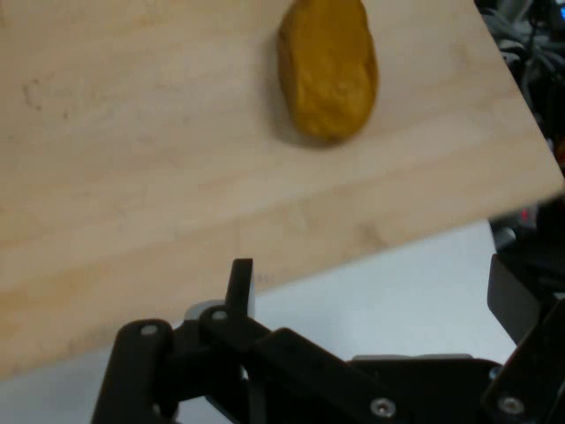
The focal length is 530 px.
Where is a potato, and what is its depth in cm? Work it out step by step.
Pixel: (328, 67)
Opposite edges: (278, 74), (377, 69)
Size in the image = √((377 - 278)² + (74 - 69)²) = 99 px
Physical size ≈ 5.9 cm
Depth = focal length · physical size / size in the image = 530 · 5.9 / 99 = 31.6 cm
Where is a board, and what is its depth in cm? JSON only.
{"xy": [132, 177], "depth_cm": 31.2}
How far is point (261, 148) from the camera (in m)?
0.324
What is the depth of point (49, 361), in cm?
26.9
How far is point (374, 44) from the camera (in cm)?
35.9
